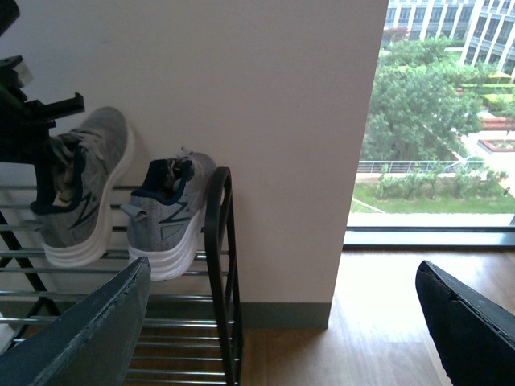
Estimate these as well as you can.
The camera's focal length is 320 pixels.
Q1. Would you say the floor sneaker at (x=70, y=208) is less than 30 inches from the gripper's fingertips? (Y/N)
A1. Y

